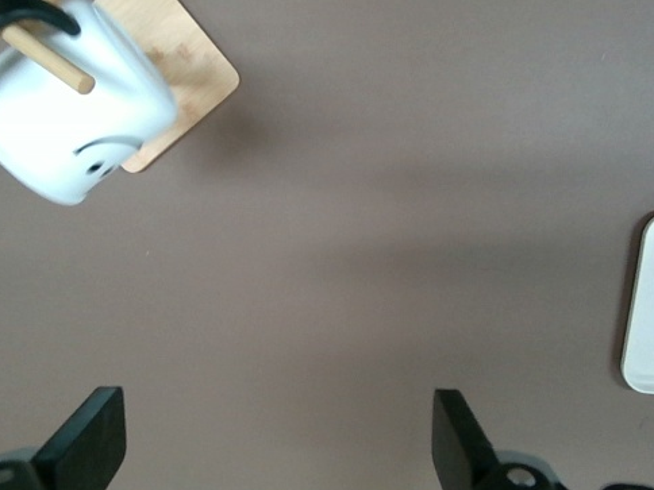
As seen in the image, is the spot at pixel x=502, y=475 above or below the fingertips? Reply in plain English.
In the image, the spot at pixel x=502, y=475 is below the fingertips.

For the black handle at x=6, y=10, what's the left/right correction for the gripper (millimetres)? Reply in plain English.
To be in line with the black handle at x=6, y=10, the fingertips should slide 136 millimetres to the left.

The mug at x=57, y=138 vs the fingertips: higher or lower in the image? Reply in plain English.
The mug at x=57, y=138 is higher in the image.

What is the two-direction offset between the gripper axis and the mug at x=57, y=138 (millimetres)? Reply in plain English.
The alignment correction needed for the mug at x=57, y=138 in the end effector's frame is 129 millimetres to the left and 95 millimetres up.

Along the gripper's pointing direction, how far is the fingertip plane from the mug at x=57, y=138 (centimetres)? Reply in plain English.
Along the tool axis, the mug at x=57, y=138 sits beyond the tool tip by 12.9 centimetres.

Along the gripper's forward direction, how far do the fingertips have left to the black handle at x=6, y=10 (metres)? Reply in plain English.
The forward distance from the fingertips along the gripper's axis to the black handle at x=6, y=10 is 0.097 metres.

